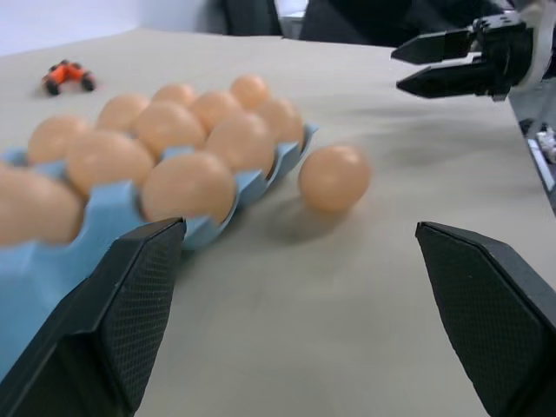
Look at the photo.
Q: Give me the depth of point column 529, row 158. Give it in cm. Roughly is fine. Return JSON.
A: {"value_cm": 31}
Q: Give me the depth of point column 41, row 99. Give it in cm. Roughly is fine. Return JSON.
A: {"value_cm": 42}
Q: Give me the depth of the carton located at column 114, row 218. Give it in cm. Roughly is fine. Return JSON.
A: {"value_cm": 16}
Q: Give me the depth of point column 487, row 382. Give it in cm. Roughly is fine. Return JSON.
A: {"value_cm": 7}
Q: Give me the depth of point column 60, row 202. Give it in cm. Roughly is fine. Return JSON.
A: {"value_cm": 15}
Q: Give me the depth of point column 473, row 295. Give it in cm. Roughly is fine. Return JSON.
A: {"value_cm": 7}
